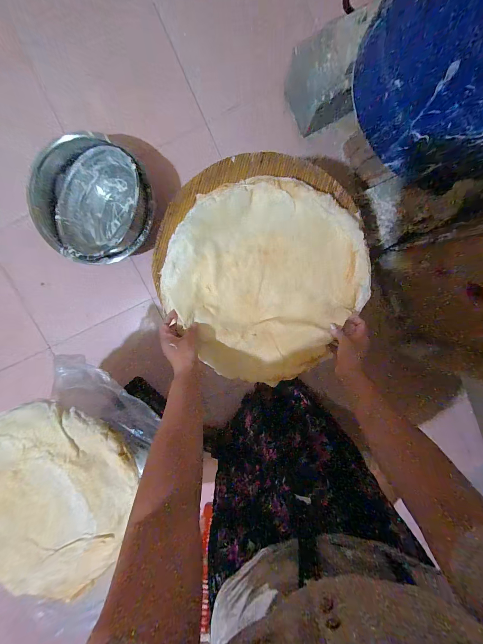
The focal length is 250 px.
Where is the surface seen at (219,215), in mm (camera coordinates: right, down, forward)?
(-45, -221, 527)

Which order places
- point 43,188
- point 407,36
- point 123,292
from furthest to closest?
point 123,292
point 43,188
point 407,36

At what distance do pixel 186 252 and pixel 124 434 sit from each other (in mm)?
458

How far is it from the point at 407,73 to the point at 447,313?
0.61 meters

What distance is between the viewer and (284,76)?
2.912 ft

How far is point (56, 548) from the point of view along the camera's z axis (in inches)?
23.79

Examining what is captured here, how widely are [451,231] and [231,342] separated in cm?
67.8

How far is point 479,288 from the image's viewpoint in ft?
2.14

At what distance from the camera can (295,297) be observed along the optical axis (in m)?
0.58

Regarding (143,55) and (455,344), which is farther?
(143,55)

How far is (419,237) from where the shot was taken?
776 millimetres

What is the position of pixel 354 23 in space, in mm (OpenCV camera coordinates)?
(302, -796, 676)

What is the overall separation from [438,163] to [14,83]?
1.35 metres

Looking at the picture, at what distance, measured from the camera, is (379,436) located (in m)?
0.52

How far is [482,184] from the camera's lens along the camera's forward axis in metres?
0.59

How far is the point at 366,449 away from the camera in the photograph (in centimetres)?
52.2

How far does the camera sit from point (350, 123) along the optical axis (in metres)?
0.89

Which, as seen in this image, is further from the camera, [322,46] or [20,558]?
[322,46]

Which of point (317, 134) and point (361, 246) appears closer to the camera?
point (361, 246)

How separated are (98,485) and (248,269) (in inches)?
24.52

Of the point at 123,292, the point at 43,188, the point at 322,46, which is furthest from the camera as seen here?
the point at 123,292

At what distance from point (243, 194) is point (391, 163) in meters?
0.49

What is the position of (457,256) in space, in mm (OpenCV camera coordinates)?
(587, -178, 688)
